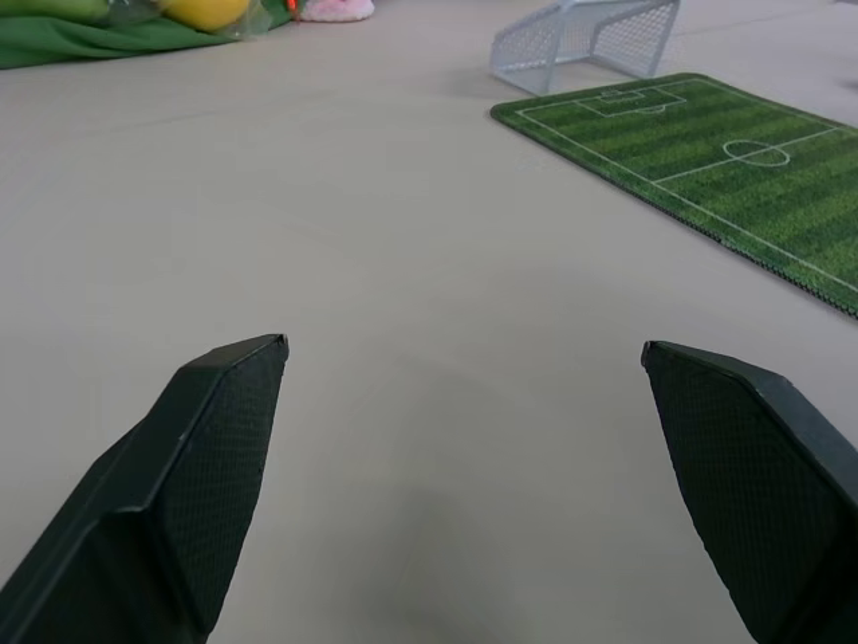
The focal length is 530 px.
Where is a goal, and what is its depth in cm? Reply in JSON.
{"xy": [519, 47], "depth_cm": 35.9}
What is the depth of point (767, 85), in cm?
39.4
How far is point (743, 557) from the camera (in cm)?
7.0
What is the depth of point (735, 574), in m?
0.07
